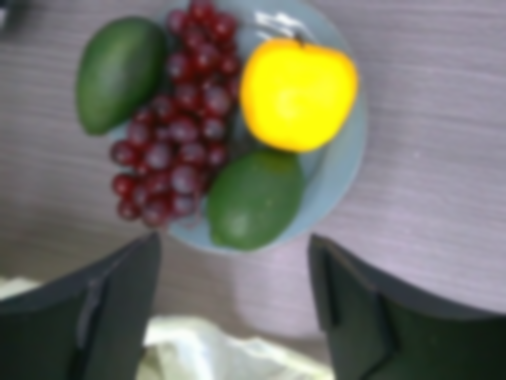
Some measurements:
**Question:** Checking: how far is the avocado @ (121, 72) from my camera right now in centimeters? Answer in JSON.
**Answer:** {"result_cm": 24.3}

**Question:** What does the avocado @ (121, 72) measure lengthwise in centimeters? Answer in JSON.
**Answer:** {"result_cm": 8.9}

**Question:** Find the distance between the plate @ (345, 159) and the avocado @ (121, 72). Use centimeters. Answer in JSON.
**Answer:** {"result_cm": 18.0}

